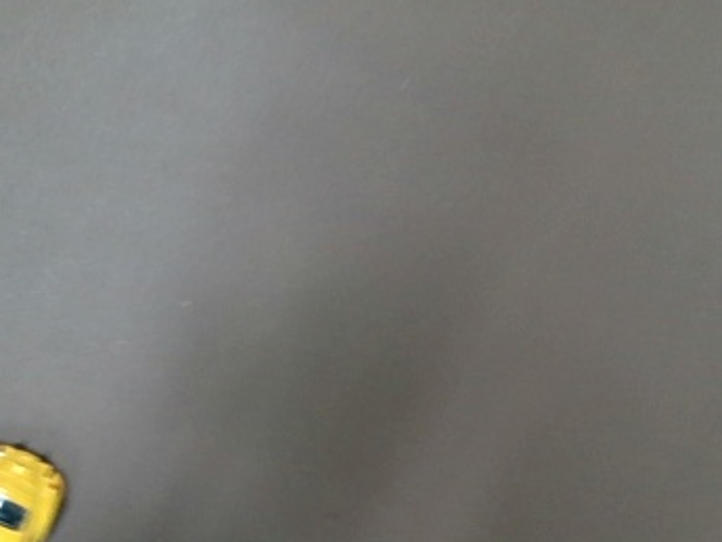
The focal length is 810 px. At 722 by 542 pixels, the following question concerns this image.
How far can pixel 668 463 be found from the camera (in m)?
0.37

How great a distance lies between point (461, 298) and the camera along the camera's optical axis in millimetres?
350

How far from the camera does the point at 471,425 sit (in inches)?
13.94

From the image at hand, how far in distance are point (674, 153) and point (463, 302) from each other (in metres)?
0.11

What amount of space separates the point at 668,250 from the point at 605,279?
0.03 metres

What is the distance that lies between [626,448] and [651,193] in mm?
112

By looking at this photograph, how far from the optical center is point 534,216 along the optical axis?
35.3 cm

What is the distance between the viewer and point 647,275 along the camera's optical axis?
365mm

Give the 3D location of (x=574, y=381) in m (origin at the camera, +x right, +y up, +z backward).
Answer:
(0.093, -0.049, -0.362)

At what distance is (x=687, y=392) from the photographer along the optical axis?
1.223ft

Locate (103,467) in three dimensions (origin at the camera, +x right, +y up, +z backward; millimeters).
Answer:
(-108, -82, -326)

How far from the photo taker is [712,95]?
364 millimetres

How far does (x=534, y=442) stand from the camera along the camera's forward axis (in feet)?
1.18

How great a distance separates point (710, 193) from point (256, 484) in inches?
9.12

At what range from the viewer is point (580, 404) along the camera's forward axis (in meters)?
0.36

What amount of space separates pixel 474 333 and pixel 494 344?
1.1cm

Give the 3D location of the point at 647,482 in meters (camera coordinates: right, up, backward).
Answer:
(0.130, -0.096, -0.371)
